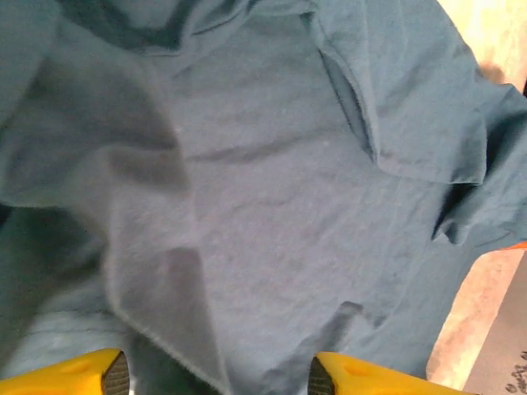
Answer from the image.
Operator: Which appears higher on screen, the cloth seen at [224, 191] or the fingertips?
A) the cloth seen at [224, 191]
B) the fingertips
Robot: A) the cloth seen at [224, 191]
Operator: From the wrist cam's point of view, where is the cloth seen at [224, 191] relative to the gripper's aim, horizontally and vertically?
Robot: 0.3 centimeters to the right; 1.2 centimeters up
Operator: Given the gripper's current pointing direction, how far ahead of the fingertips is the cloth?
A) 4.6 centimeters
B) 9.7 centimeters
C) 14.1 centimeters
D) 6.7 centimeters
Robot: B) 9.7 centimeters
